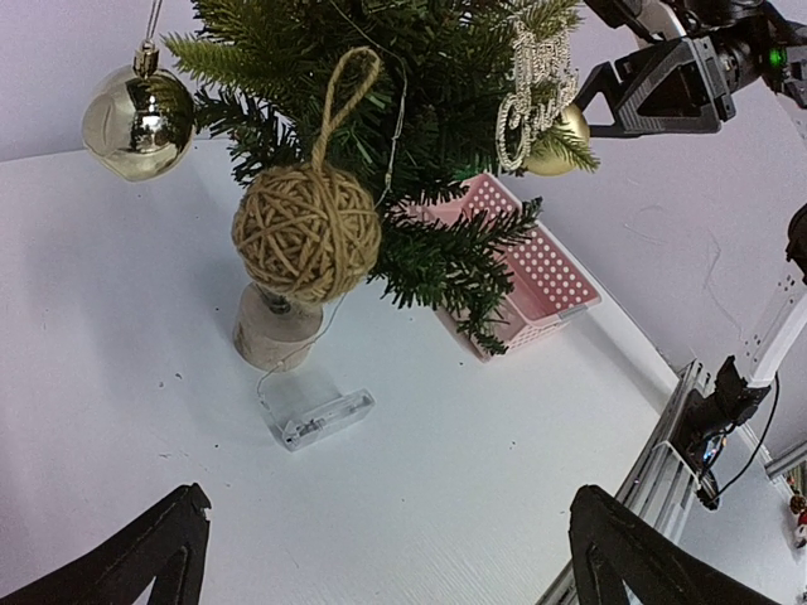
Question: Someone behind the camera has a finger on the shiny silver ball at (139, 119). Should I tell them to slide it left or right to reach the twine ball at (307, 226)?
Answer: Right

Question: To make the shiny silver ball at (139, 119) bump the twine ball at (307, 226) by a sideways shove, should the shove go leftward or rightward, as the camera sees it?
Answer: Rightward

